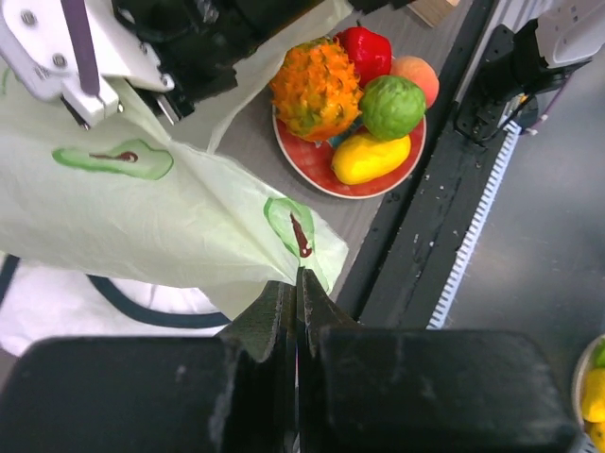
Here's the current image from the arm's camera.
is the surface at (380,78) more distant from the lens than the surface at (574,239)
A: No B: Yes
A: No
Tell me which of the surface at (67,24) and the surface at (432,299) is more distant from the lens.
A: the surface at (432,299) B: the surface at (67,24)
A: the surface at (432,299)
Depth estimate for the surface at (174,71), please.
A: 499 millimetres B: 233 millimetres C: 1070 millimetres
B: 233 millimetres
